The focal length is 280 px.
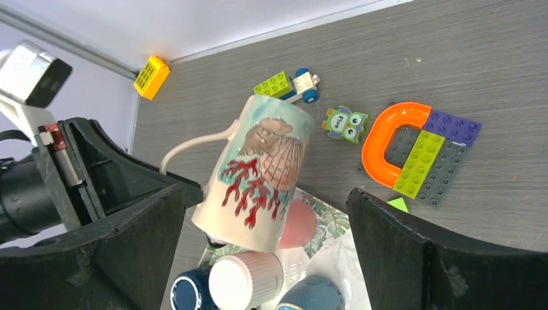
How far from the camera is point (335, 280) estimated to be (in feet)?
1.428

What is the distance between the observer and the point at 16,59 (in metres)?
0.199

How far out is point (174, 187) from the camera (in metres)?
0.137

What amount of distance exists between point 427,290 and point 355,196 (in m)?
0.063

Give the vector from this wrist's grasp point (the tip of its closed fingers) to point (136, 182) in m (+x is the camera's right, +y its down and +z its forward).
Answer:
(-0.110, 0.002, 0.085)

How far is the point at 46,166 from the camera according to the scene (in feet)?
0.656

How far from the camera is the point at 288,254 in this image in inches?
18.94

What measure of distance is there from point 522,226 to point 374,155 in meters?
0.195

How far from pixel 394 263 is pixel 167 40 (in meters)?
0.725

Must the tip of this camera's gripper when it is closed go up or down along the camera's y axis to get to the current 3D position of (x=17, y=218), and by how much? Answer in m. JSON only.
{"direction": "down", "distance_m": 0.027}

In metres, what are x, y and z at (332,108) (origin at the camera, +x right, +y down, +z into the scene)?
(0.109, -0.088, 0.493)

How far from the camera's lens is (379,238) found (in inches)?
4.14

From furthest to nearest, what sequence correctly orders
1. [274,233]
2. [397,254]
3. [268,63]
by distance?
1. [268,63]
2. [274,233]
3. [397,254]

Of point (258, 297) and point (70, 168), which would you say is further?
point (258, 297)

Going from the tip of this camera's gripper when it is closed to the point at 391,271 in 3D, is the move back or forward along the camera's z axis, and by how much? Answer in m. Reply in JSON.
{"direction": "back", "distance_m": 0.054}

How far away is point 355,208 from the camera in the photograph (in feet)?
0.438

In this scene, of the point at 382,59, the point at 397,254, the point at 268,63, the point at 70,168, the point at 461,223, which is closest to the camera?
the point at 397,254

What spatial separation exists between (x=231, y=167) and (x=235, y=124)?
0.045 m

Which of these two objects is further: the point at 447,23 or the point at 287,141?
the point at 447,23

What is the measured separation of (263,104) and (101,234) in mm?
199

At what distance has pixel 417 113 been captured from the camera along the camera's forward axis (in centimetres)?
40.1

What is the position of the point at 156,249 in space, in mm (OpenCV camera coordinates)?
(-46, 37, 112)

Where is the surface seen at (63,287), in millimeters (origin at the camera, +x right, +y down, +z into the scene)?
(-47, 29, 62)

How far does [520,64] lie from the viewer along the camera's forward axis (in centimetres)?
37.0

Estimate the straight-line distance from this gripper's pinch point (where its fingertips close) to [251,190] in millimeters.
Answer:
101

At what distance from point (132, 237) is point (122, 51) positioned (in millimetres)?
808

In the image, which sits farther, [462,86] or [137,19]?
[137,19]
